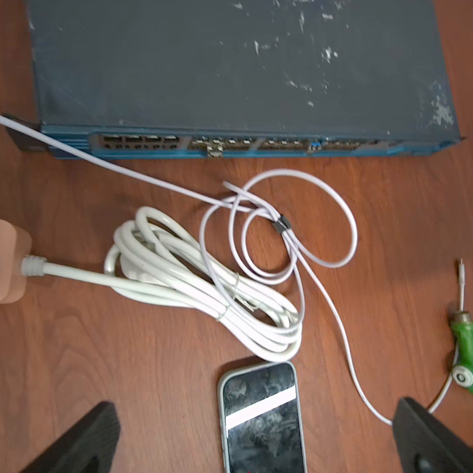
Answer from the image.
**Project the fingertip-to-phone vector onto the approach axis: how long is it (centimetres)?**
8.9 cm.

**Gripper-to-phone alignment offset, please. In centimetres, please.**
Right 0.4 cm; down 17.8 cm.

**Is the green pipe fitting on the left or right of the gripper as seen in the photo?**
Right.

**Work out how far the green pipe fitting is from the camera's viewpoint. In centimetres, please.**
36.7 cm.

